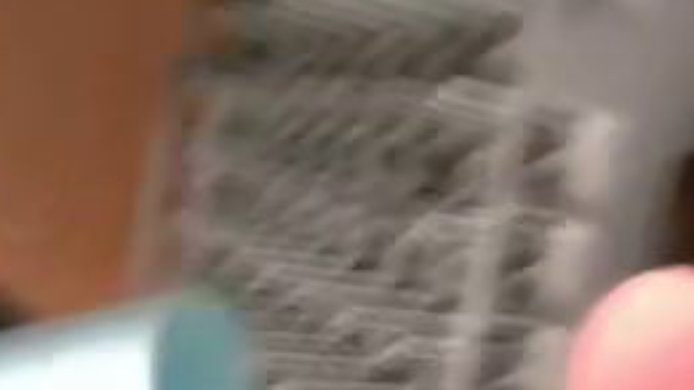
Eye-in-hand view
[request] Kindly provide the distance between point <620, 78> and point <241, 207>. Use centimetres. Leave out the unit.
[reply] 44.7
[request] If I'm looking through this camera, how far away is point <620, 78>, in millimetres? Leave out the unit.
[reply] 314
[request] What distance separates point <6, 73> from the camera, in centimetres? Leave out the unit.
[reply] 84.0
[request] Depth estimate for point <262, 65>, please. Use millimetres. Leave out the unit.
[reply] 710
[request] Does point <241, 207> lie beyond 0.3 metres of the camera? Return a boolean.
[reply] true
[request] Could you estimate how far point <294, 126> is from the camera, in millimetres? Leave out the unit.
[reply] 651
